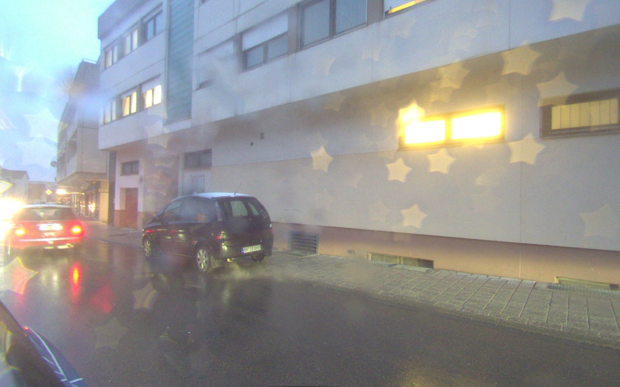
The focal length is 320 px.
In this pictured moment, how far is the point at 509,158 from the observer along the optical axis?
19.5 feet

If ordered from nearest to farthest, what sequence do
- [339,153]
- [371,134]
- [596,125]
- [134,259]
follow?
[596,125] < [371,134] < [339,153] < [134,259]

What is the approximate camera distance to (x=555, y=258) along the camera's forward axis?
548cm

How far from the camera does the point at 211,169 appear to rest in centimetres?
1217

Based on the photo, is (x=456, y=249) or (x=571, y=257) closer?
(x=571, y=257)

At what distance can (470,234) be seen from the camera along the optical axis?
20.8 feet

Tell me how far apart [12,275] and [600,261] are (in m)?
12.1

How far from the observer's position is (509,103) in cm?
599

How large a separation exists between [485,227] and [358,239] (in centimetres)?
286

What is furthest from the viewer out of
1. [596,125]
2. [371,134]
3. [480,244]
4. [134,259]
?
[134,259]

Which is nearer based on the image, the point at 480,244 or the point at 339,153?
the point at 480,244

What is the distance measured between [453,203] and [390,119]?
2.34 m

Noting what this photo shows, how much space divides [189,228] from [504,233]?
6195mm

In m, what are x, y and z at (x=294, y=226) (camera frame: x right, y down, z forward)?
(-0.32, 0.98, 9.44)

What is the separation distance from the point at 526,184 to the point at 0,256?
41.1 ft

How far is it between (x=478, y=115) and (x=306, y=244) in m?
5.17

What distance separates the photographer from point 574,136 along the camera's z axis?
535 cm

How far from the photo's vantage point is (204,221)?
6.61 m

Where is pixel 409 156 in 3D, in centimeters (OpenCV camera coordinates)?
(233, -78, 721)

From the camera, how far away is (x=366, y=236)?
25.8 feet

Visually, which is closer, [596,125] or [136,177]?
[596,125]

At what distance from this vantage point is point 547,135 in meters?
5.62

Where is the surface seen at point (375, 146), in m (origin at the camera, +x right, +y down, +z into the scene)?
(1.69, -1.08, 7.77)
